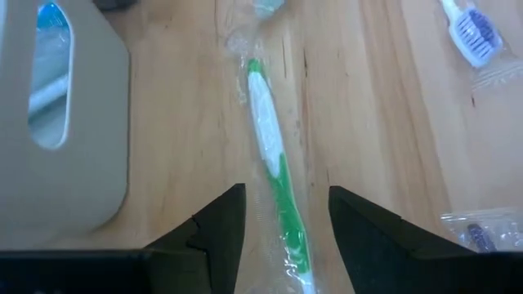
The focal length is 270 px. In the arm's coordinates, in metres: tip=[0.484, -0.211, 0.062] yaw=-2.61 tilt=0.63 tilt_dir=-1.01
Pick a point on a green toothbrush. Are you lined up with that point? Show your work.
Green toothbrush: pixel (274, 175)
Spot straight below the gripper: (284, 202)
Offset right in the picture ≈ -0.004 m
Offset up in the picture ≈ 0.014 m
Picture right, in the arm's axes = (cos(yaw), sin(yaw)) = (cos(-2.61), sin(-2.61)) = (-0.862, -0.507)
Picture up, in the arm's axes = (-sin(yaw), cos(yaw)) = (0.507, -0.862)
Move = offset right × picture right + offset up × picture up = -0.004 × (-0.862, -0.507) + 0.014 × (0.507, -0.862) = (0.011, -0.010) m
Target = tip + move = (0.484, -0.211) + (0.011, -0.010) = (0.495, -0.221) m
Distance to move = √(0.011² + (-0.010)²) = 0.015 m
Lined up (within 0.02 m)? 0.015 < 0.02, so yes
